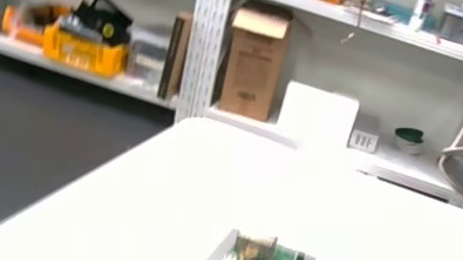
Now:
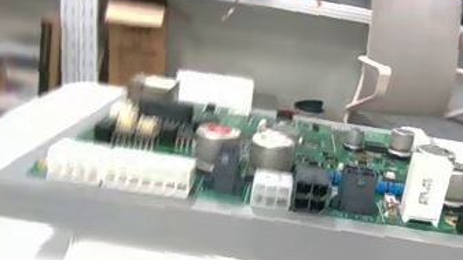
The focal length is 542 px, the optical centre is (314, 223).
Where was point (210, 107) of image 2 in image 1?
[300, 258]
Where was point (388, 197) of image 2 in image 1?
out of view
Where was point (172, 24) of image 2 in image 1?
[293, 35]
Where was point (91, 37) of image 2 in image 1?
[216, 39]
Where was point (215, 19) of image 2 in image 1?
[334, 38]
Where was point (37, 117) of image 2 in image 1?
[155, 155]
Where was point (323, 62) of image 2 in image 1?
[431, 94]
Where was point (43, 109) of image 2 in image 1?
[161, 146]
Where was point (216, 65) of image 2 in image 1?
[326, 80]
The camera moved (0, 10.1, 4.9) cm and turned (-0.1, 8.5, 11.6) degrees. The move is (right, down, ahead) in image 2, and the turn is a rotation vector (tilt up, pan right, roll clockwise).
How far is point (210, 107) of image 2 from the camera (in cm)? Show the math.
Same point in image 1: (300, 258)
Lens distortion: small
With the camera's turn undone = (300, 258) rotated by (0.1, -8.5, -11.6) degrees = (227, 268)
Disparity in y = 268 - 107 = 161 px
Pixels from centre = 268 - 223 = 45 px
Depth = (focal length * move down - pixels from centre * move ahead) / disparity = (542 * 10.1 - 45 * 4.9) / 161 = (5474.2 - 220.5) / 161 = 5253.7 / 161 = 32.6 cm
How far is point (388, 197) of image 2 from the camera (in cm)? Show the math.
Same point in image 1: out of view, so can't triangulate
Depth by eye ≈ 23.1 cm
